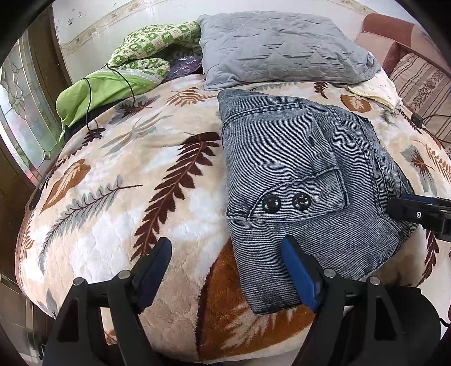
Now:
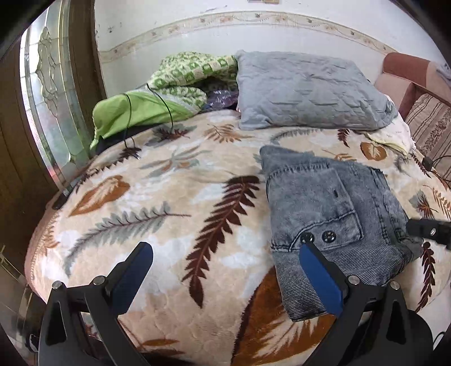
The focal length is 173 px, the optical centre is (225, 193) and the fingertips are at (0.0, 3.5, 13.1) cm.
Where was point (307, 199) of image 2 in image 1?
[272, 149]
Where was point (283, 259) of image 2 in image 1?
[239, 230]
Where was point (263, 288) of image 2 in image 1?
[221, 263]
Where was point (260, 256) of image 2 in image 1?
[217, 222]
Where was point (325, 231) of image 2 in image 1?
[297, 193]
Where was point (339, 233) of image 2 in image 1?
[316, 198]
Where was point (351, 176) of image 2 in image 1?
[331, 120]
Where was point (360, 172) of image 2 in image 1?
[343, 118]
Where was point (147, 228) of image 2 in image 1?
[102, 206]
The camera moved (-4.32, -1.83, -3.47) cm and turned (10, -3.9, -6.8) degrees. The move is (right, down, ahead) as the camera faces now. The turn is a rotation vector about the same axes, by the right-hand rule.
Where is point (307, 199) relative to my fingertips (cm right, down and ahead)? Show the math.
In image 1: (272, 149)
Lens distortion: too large to triangulate
Estimated depth ~ 18.3 cm
Right of the camera ~ 9.5 cm
Down from the camera ~ 0.7 cm
From the fingertips = (right, down, depth) - fingertips = (9.5, 0.7, 18.3) - (0.0, 3.5, 13.1) = (9.5, -2.8, 5.2) cm
Between the fingers? no
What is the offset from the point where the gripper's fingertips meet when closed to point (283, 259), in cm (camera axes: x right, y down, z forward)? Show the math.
In image 1: (239, 230)
Lens distortion: too large to triangulate
Estimated depth ~ 16.2 cm
Right of the camera ~ 6.0 cm
Down from the camera ~ 6.7 cm
From the fingertips = (right, down, depth) - fingertips = (6.0, 6.7, 16.2) - (0.0, 3.5, 13.1) = (6.0, 3.2, 3.1) cm
Between the fingers? no
